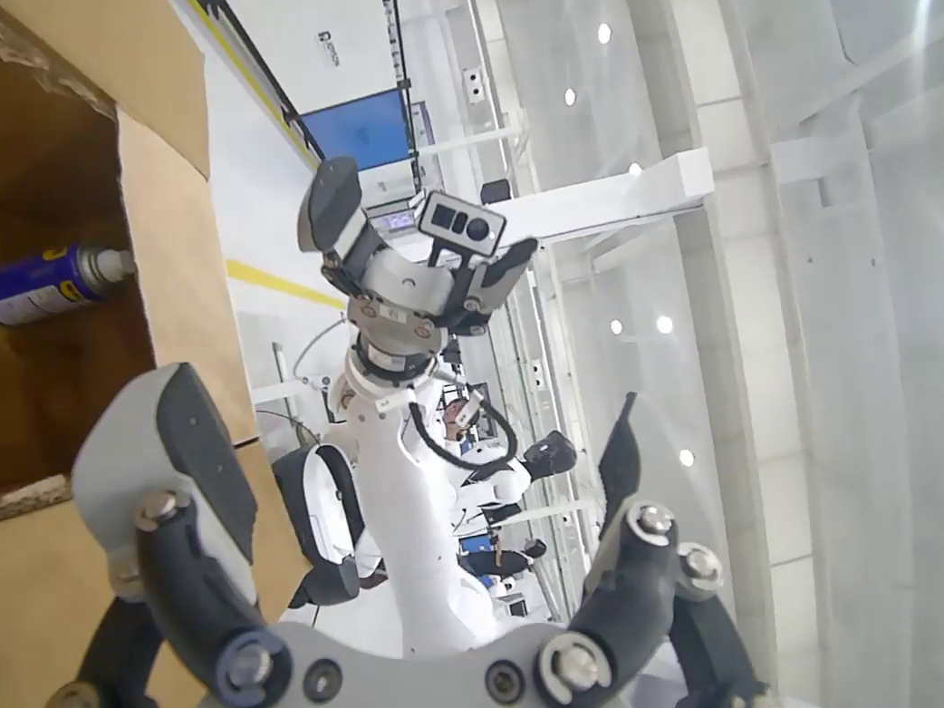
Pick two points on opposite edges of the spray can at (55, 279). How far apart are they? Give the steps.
Real size ≈ 4.4 cm
Endpoints: (46, 252), (66, 313)
Size in pixels = √((66 - 46)² + (313 - 252)²) = 64 px
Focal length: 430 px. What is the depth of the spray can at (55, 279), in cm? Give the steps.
Depth = focal length × real size / size in pixels = 430 × 4.4 / 64 = 29.6 cm
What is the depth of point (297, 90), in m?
3.429
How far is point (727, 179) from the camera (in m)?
5.426
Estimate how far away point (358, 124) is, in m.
4.079
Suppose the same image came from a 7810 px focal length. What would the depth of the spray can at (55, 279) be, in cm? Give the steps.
Depth = focal length × real size / size in pixels = 7810 × 4.4 / 64 = 536.9 cm
